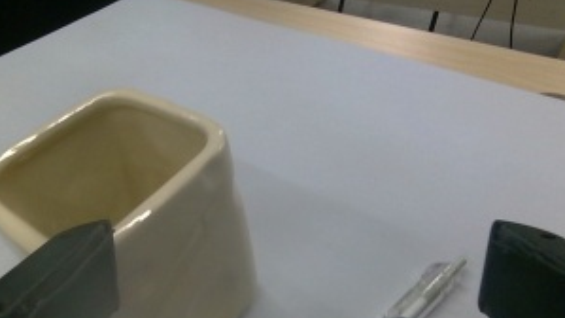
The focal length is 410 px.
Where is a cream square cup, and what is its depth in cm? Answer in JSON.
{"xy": [129, 165], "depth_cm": 21.2}
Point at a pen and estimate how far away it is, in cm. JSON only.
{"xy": [426, 294], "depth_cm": 21.0}
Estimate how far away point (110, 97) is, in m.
0.184
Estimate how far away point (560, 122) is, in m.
0.295
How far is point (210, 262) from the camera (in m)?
0.167
